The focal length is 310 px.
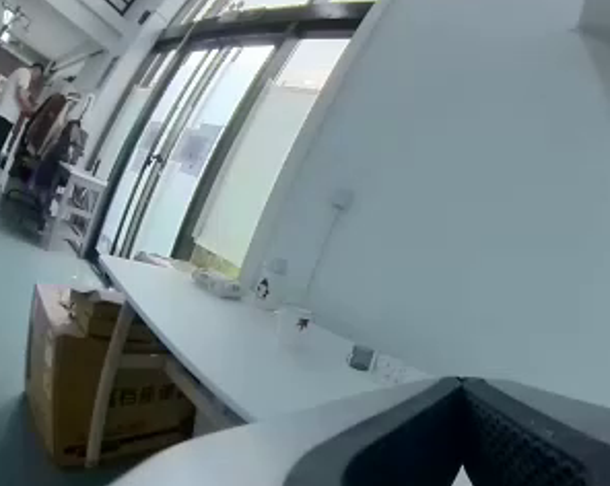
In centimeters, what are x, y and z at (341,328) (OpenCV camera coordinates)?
(12.3, 32.4, 118.7)

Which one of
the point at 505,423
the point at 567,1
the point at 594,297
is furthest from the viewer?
the point at 567,1

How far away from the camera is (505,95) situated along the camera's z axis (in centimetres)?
98.6

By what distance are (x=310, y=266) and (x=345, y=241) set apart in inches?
7.21

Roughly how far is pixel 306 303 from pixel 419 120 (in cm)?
89.2

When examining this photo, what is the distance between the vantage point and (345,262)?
124.0 cm

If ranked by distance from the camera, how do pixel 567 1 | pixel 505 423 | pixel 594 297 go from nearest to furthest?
pixel 505 423 → pixel 594 297 → pixel 567 1

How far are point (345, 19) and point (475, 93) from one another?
1364mm

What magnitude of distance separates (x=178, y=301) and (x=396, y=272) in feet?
2.293

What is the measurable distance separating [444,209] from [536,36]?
0.952 m

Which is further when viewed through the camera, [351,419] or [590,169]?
[590,169]

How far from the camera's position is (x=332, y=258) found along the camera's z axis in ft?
4.191

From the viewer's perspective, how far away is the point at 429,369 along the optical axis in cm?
95.3

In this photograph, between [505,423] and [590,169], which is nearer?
[505,423]

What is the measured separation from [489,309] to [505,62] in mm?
1063

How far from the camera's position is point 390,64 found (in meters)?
1.354

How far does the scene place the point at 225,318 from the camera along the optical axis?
0.894 meters

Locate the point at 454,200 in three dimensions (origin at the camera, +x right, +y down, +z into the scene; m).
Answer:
(0.526, -0.157, 1.029)

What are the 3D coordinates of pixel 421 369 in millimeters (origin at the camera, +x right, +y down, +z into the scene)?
(363, 439, 968)

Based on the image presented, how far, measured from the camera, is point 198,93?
111.12 inches

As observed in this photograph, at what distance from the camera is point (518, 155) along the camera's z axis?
2.999 feet

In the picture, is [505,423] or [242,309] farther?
[242,309]

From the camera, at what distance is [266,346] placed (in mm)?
771
